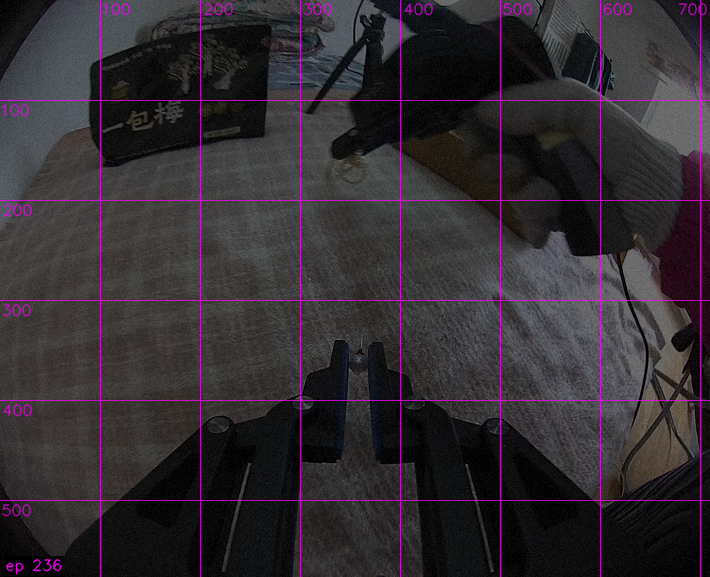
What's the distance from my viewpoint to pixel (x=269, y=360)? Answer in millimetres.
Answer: about 143 mm
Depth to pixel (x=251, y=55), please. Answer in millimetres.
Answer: about 221 mm
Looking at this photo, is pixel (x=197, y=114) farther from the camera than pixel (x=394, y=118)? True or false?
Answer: true
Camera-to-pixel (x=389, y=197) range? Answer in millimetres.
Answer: about 261 mm
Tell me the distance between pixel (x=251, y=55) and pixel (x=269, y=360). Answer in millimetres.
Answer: about 326 mm
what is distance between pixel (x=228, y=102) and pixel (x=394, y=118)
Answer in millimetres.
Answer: about 229 mm
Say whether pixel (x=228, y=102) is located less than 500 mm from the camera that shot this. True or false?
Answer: true
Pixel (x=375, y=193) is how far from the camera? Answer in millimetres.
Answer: about 260 mm
